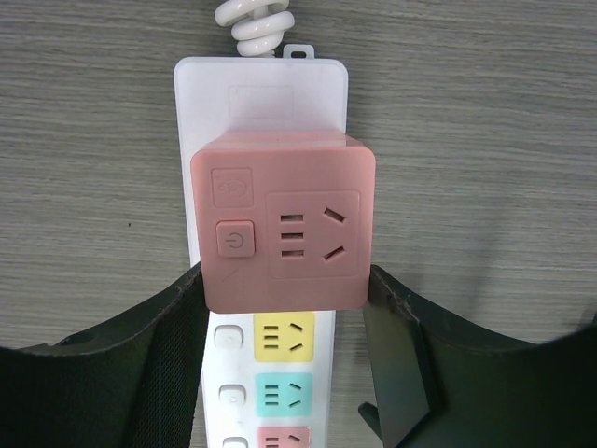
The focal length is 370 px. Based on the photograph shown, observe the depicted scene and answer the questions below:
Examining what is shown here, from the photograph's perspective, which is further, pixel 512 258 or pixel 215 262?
pixel 512 258

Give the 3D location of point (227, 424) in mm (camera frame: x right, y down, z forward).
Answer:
(-45, 123, 226)

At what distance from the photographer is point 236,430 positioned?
228mm

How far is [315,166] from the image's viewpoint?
11.7 cm

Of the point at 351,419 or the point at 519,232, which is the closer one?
the point at 519,232

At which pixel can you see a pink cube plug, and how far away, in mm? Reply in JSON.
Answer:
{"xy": [282, 219], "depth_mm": 123}

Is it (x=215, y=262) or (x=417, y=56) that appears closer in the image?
(x=215, y=262)

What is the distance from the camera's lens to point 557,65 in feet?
0.62

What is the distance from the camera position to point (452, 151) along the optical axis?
0.20 metres

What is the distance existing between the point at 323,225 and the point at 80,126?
0.15m

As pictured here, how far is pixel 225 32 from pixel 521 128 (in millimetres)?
167

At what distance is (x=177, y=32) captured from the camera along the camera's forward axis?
182 mm

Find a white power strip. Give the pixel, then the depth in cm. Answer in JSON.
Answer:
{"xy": [266, 84], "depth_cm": 16.4}

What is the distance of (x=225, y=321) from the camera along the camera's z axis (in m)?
0.20

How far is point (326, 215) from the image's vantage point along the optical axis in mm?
122

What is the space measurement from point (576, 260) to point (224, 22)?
0.810ft

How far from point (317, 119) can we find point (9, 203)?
0.18 metres

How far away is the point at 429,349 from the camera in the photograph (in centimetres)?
7.8

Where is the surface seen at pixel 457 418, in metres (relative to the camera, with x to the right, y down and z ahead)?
(0.030, 0.036, 0.068)
